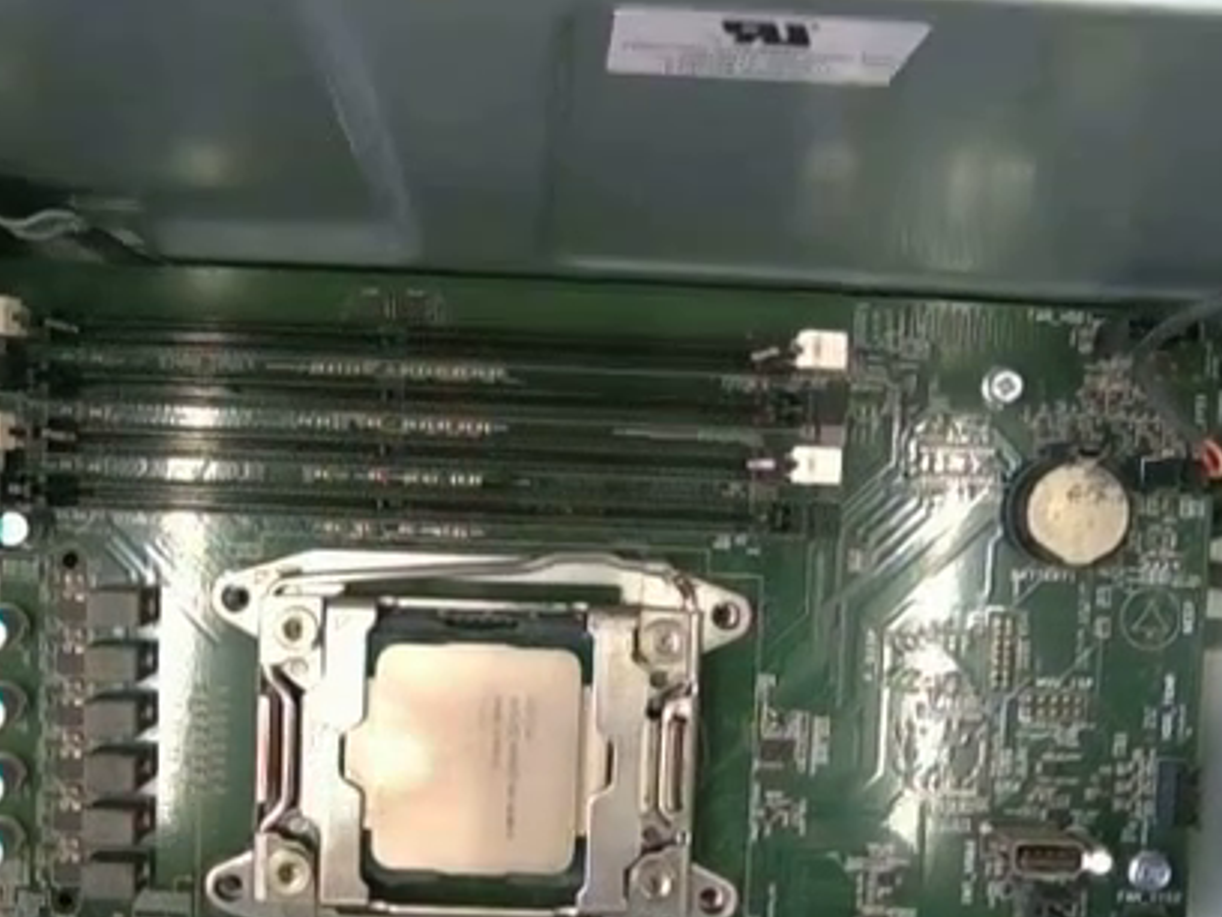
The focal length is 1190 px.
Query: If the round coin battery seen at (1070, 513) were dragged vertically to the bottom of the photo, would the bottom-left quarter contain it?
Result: no
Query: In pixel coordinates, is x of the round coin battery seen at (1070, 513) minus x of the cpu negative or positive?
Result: positive
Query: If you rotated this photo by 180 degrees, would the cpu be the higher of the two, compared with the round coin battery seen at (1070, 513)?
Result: yes
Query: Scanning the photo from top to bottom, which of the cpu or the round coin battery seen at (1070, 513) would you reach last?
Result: the cpu
